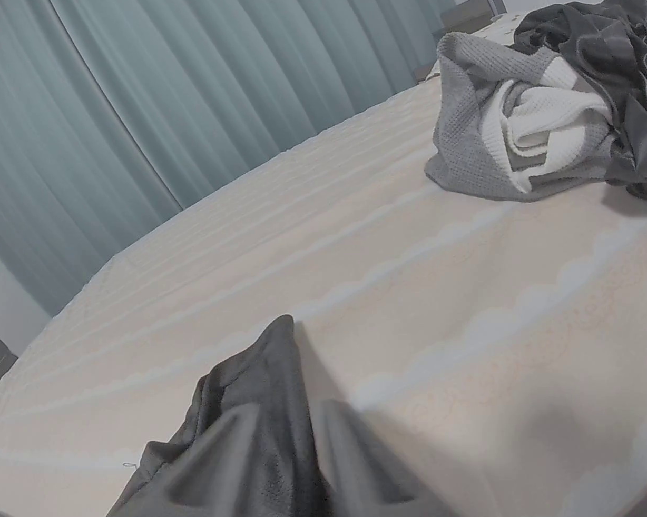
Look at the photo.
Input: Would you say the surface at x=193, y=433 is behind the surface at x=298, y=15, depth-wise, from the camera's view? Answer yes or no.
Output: no
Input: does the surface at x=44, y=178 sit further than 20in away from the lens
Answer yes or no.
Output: yes
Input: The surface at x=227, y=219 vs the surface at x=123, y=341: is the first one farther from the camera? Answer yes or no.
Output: yes
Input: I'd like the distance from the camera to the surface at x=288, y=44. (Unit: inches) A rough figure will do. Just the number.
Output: 40
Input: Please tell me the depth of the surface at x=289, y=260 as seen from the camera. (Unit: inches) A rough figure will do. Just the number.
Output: 10
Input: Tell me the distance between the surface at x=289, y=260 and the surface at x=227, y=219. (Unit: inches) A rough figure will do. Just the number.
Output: 12
